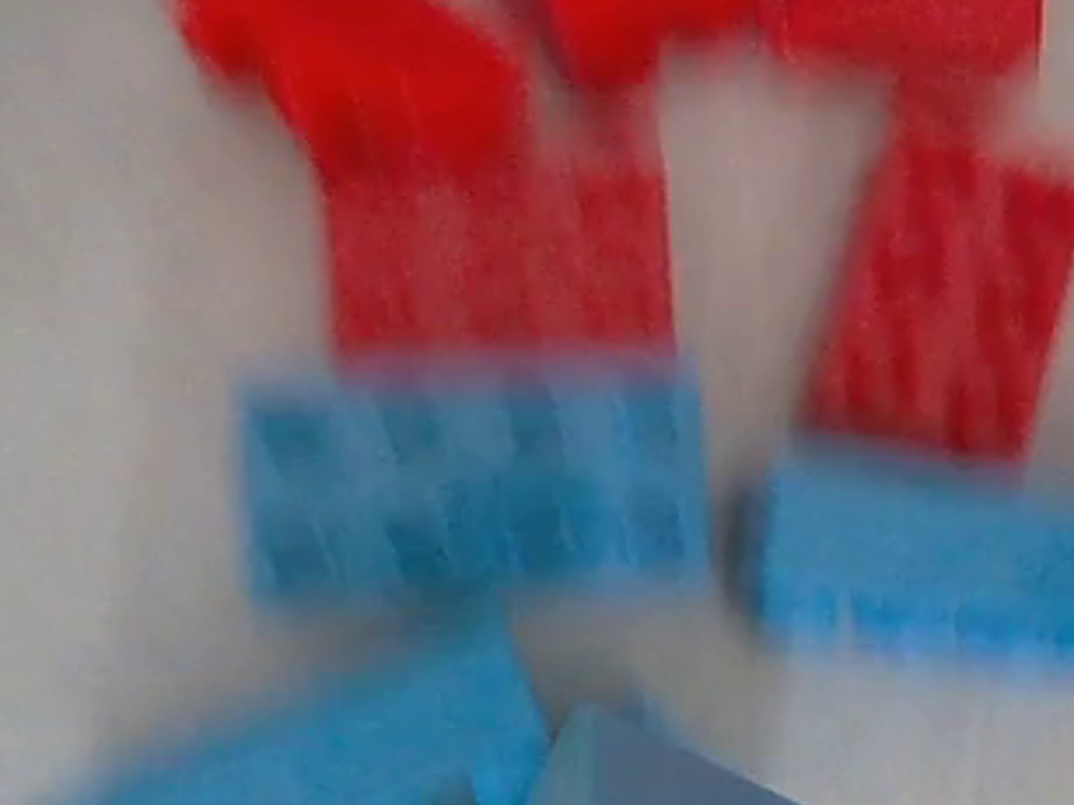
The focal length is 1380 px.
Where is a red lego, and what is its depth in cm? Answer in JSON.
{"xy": [967, 232], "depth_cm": 19.9}
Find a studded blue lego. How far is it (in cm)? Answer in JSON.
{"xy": [897, 554], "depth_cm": 18.2}
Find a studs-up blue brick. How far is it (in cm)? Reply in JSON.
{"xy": [432, 484], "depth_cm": 18.6}
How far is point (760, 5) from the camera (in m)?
0.205
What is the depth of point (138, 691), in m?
0.199
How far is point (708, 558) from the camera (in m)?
0.211
